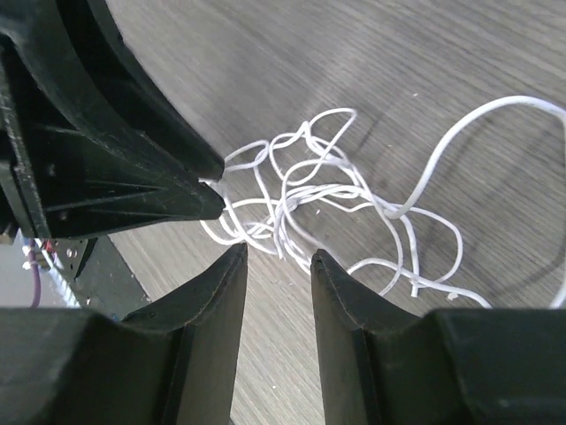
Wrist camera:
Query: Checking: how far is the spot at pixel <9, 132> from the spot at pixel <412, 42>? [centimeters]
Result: Approx. 16.2 cm.
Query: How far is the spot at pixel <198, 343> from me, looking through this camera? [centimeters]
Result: Approx. 6.5 cm.
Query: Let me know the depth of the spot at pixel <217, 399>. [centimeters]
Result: Approx. 8.5 cm.
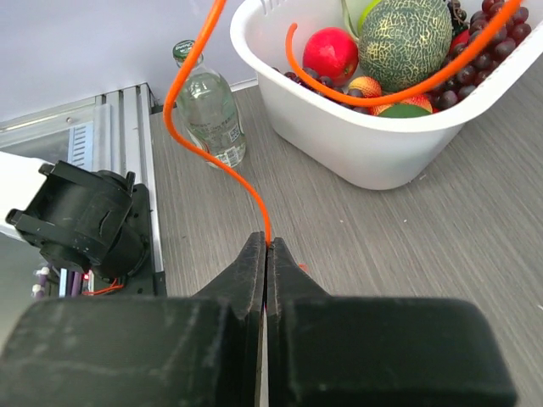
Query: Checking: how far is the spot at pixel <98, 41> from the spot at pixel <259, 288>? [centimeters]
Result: Approx. 54.0 cm.
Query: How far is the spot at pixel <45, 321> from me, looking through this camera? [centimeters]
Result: Approx. 3.3 cm.
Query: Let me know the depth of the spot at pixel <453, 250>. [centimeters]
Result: Approx. 35.9 cm.
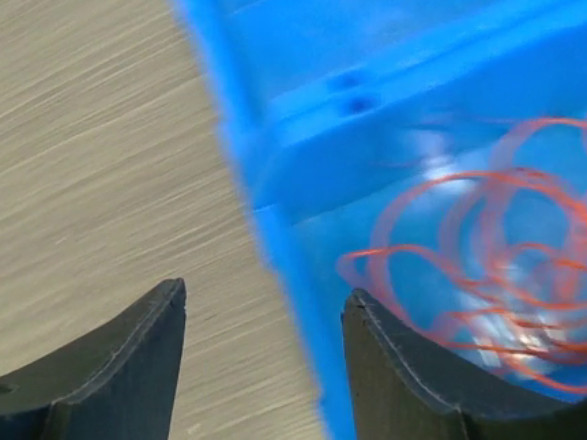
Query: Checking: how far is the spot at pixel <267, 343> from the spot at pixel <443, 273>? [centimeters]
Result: Approx. 10.8 cm.
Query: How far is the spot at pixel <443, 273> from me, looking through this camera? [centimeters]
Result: Approx. 29.7 cm.
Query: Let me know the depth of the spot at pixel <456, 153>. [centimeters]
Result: Approx. 30.4 cm.
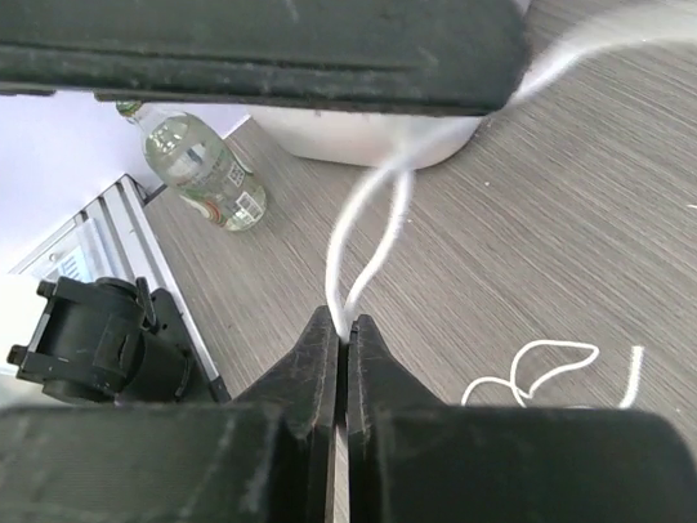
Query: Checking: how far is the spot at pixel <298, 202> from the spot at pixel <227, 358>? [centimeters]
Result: Approx. 16.6 cm.
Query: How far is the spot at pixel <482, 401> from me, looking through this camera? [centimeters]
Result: Approx. 34.8 cm.
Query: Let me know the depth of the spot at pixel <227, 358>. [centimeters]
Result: Approx. 45.3 cm.
